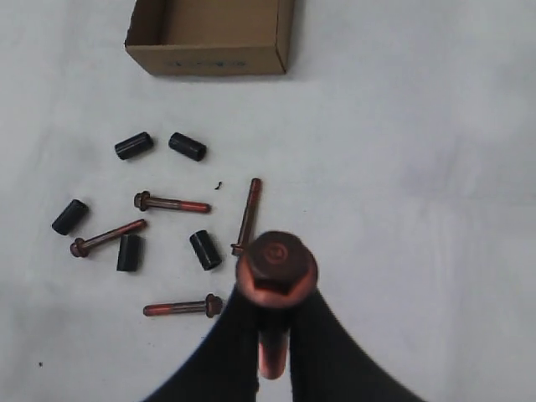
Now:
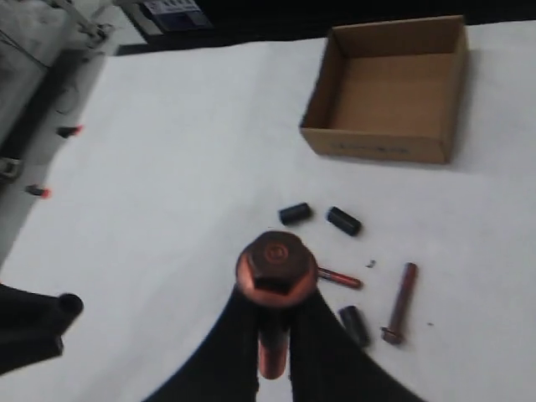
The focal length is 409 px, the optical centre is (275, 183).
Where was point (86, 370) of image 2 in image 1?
out of view
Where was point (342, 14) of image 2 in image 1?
out of view
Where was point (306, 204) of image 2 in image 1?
[146, 134]
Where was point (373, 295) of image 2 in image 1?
[222, 215]
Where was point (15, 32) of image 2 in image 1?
out of view
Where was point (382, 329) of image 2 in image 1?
[231, 246]
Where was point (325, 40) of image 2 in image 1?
out of view
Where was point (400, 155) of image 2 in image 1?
[236, 69]
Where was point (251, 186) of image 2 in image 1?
[79, 119]
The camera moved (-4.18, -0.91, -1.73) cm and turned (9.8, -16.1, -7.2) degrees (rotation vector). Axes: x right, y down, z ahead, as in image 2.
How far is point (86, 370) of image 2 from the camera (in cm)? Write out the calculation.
In image 1: out of view, so can't triangulate
Depth ~ 46.6 cm
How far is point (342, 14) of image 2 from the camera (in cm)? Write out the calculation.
In image 1: out of view, so can't triangulate
Depth ~ 55.6 cm
